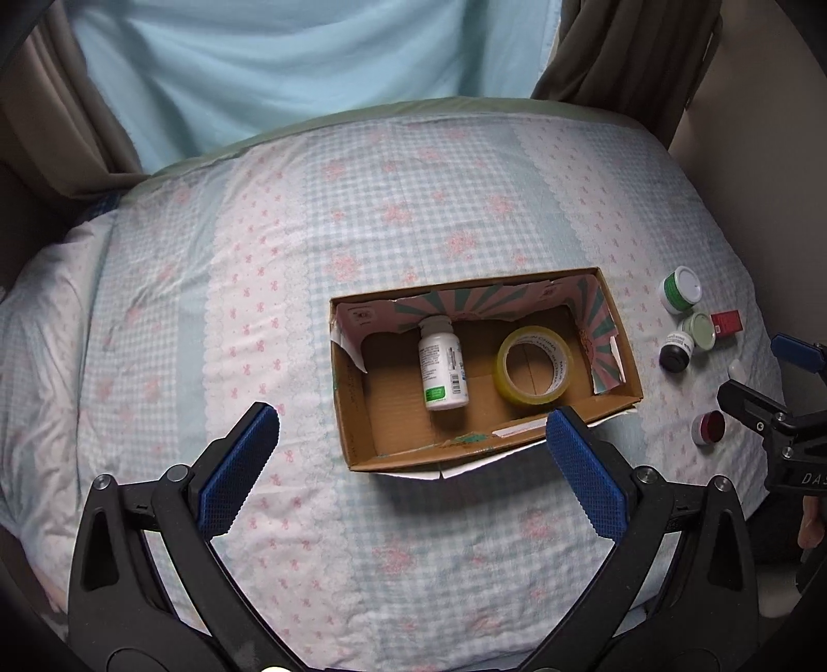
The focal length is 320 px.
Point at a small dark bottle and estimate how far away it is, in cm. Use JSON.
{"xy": [676, 351], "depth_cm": 34.6}
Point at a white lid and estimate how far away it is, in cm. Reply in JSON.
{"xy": [681, 289], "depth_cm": 37.1}
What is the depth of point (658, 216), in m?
0.481
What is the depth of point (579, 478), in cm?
8.1
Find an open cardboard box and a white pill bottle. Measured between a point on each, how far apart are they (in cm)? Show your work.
Open cardboard box: at (356, 434), depth ~ 29.6 cm
White pill bottle: at (442, 364), depth ~ 34.3 cm
Difference across the image ~ 10.9 cm
Depth difference = 34.3 - 29.6 = 4.7 cm
Distance = sqrt(difference across the image**2 + depth difference**2) = sqrt(10.9**2 + 4.7**2) = 11.9 cm
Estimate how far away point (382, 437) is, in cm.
35.5
